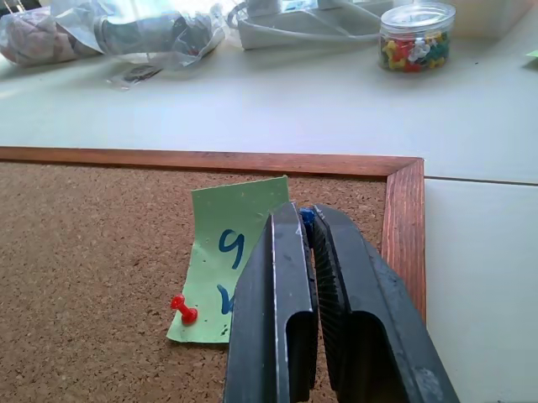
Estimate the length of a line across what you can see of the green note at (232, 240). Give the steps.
Actual size ≈ 7.2 cm
Opposite edges: (215, 342), (242, 183)
Size in the image = sqrt((242 - 215)^2 + (342 - 183)^2) = 161 px
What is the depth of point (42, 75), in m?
0.50
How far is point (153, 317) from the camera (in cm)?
14.5
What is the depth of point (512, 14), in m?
0.31
